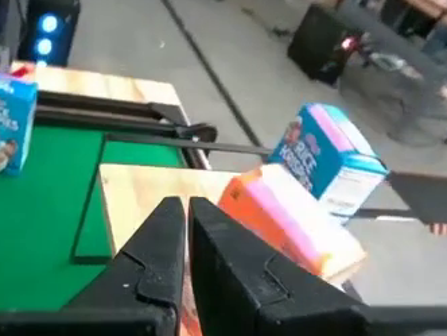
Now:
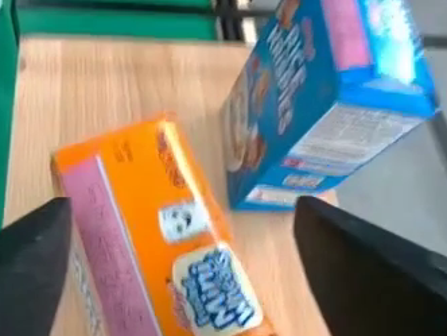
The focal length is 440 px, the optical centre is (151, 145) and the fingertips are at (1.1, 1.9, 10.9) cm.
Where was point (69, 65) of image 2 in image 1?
[135, 180]
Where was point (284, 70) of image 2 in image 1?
[298, 166]
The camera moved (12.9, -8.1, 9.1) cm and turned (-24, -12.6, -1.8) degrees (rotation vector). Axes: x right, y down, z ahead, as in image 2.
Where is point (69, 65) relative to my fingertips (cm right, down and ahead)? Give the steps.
In image 1: (135, 180)
Lens distortion: small
Corrected for the turn = (135, 180) rotated by (24, 12.6, 1.8) degrees = (238, -11)
Disparity in x = 238 - 69 = 169 px
Pixels from centre = 238 - 151 = 87 px
Depth = (focal length × move right - pixels from centre × move ahead) / disparity = (440 × 12.9 - 87 × 9.1) / 169 = (5676 - 791.7) / 169 = 4884.3 / 169 = 28.9 cm
Right of the camera = (x - centre x) × depth / focal length = (69 - 151) × 28.9 / 440 = -5.4 cm
Down from the camera = (y - centre y) × depth / focal length = (65 - 145) × 28.9 / 440 = -5.3 cm
From the fingertips = (right, down, depth) - fingertips = (-5.4, -5.3, 28.9) - (1.1, 1.9, 10.9) = (-6.5, -7.2, 18.0) cm
Between the fingers? no
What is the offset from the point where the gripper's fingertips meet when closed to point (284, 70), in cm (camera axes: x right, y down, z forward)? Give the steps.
In image 1: (298, 166)
Lens distortion: small
Corrected for the turn = (298, 166) rotated by (24, 12.6, 1.8) degrees = (436, -28)
Disparity in x = 436 - 284 = 152 px
Pixels from centre = 436 - 151 = 285 px
Depth = (focal length × move right - pixels from centre × move ahead) / disparity = (440 × 12.9 - 285 × 9.1) / 152 = (5676 - 2593.5) / 152 = 3082.5 / 152 = 20.3 cm
Right of the camera = (x - centre x) × depth / focal length = (284 - 151) × 20.3 / 440 = 6.1 cm
Down from the camera = (y - centre y) × depth / focal length = (70 - 145) × 20.3 / 440 = -3.5 cm
From the fingertips = (right, down, depth) - fingertips = (6.1, -3.5, 20.3) - (1.1, 1.9, 10.9) = (5.0, -5.4, 9.4) cm
Between the fingers? no
